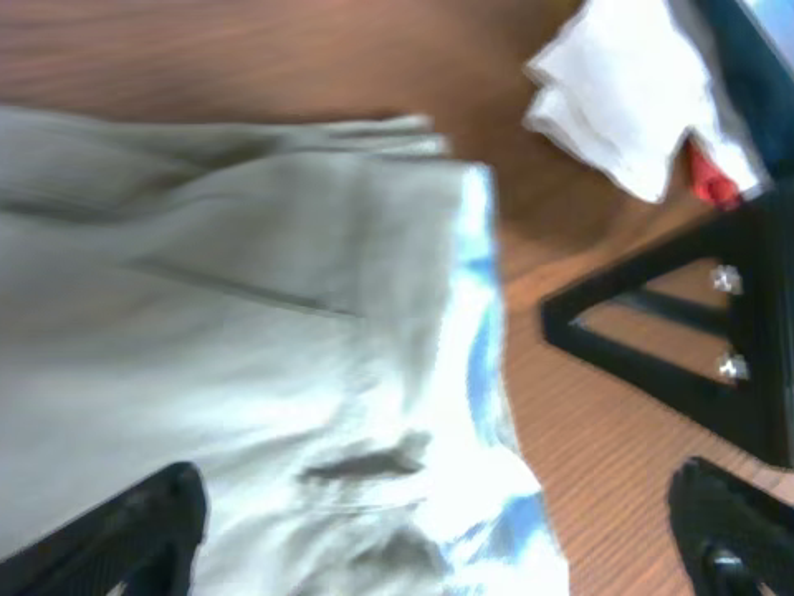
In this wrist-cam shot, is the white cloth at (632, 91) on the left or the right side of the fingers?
right
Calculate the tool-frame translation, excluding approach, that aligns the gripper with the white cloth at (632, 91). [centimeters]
12.0 to the right and 4.1 up
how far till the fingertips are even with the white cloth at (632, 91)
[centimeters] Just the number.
28.2
